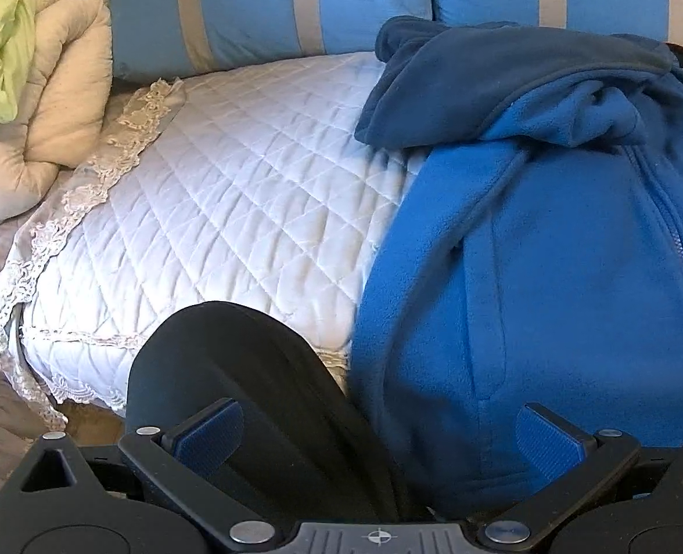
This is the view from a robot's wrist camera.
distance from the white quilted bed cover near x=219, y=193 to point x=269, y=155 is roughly 8 cm
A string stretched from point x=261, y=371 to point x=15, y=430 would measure 55 cm.
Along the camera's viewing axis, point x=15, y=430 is 46 cm out.
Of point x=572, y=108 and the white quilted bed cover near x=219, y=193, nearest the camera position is point x=572, y=108.
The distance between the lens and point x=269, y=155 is 47 cm.
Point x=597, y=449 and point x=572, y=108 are 27 cm apart.
